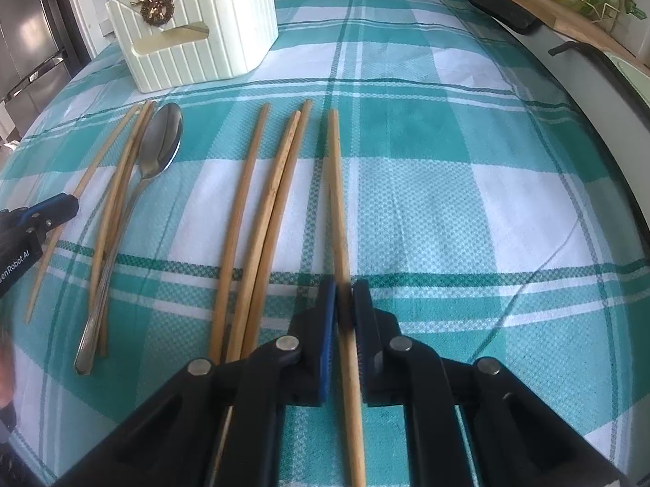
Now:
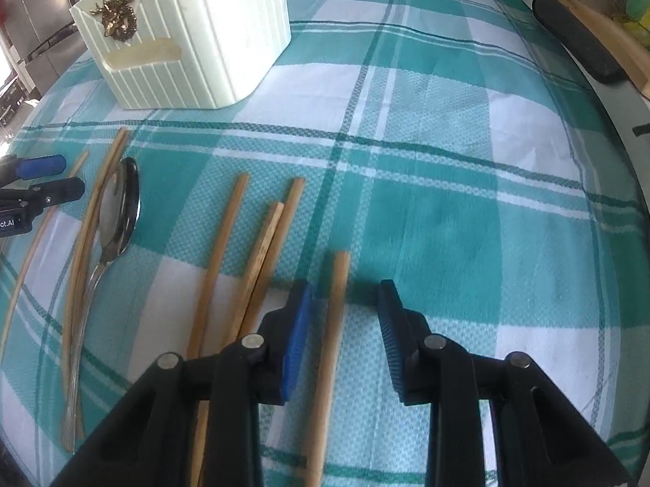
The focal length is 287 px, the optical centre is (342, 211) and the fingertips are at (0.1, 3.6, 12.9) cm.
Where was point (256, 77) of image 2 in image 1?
[259, 57]
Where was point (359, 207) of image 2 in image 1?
[353, 111]
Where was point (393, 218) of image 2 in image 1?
[377, 114]
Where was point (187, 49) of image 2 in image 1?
[215, 29]
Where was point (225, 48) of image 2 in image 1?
[242, 30]
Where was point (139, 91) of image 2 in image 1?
[163, 71]
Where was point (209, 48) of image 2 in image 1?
[232, 29]
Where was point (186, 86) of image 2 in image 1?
[208, 61]
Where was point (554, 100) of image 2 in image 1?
[487, 52]
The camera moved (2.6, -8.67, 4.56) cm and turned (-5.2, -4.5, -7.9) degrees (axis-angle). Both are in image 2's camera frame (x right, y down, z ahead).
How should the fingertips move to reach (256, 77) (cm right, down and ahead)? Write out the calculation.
In image 1: (259, 57)
Lens distortion: too large to triangulate
Depth by eye ~ 19.4 cm
Right of the camera ~ -6.6 cm
Down from the camera ~ -10.2 cm
From the fingertips = (right, down, depth) - fingertips = (-6.6, -10.2, 19.4) - (0.1, 3.6, 12.9) = (-6.7, -13.8, 6.5) cm
Is that point where the fingertips would close? no
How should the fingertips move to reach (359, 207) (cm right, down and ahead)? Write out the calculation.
In image 1: (353, 111)
Lens distortion: small
Without the rotation = (353, 111) rotated by (5.2, 4.5, 7.9) degrees = (393, 84)
Disparity in y = 84 - 207 = -123 px
Pixels from centre = 84 - 211 = -127 px
Depth = (focal length * move down - pixels from centre * move ahead) / disparity = (287 * (-8.67) - (-127) * 4.56) / (-123) = (-2488.29 - (-579.12)) / (-123) = -1909.17 / (-123) = 15.5 cm
Right of the camera = (x - centre x) * depth / focal length = (359 - 342) * 15.5 / 287 = 0.9 cm
Down from the camera = (y - centre y) * depth / focal length = (207 - 211) * 15.5 / 287 = -0.2 cm
From the fingertips = (right, down, depth) - fingertips = (0.9, -0.2, 15.5) - (0.1, 3.6, 12.9) = (0.8, -3.8, 2.6) cm
Is that point where the fingertips would close? no
